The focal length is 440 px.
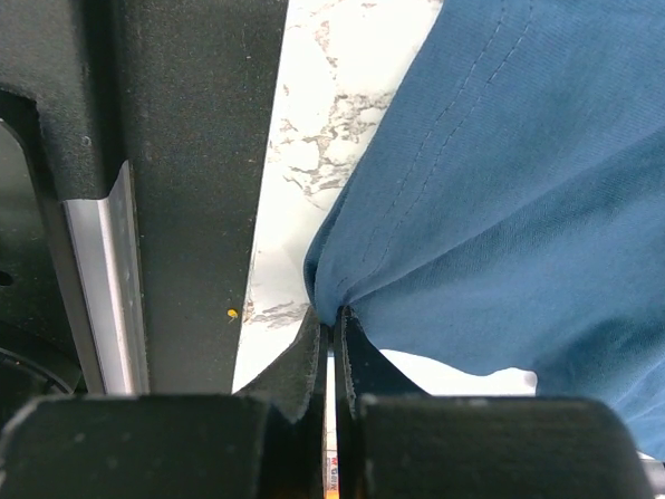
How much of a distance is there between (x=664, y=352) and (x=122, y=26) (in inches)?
7.84

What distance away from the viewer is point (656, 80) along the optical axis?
0.097 meters

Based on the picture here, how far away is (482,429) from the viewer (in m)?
0.032

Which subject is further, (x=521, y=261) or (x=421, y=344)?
(x=421, y=344)

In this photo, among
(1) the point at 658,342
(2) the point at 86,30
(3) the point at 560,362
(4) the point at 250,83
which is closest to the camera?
(2) the point at 86,30

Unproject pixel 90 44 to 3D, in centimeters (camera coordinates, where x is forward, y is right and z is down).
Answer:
(9.2, -5.1, -4.3)

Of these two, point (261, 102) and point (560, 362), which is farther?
point (560, 362)

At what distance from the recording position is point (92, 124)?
0.101 metres

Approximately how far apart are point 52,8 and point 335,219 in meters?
0.077

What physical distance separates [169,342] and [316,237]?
9.8 centimetres

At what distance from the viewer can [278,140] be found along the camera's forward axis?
0.350 ft

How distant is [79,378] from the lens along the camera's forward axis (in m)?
0.152

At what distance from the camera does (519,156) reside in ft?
0.361

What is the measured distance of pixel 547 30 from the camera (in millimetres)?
92

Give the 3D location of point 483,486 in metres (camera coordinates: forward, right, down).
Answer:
(0.029, 0.010, 0.016)

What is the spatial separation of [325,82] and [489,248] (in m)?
0.068

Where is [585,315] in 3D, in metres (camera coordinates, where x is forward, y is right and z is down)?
(0.157, 0.093, 0.024)

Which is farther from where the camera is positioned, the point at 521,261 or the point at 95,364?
the point at 95,364

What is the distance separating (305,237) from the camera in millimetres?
128

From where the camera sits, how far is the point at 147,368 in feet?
0.657

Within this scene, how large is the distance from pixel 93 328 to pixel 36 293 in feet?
0.091

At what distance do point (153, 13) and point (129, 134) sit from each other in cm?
3.4

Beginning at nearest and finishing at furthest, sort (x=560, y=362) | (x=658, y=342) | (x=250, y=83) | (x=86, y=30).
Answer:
(x=86, y=30), (x=250, y=83), (x=658, y=342), (x=560, y=362)
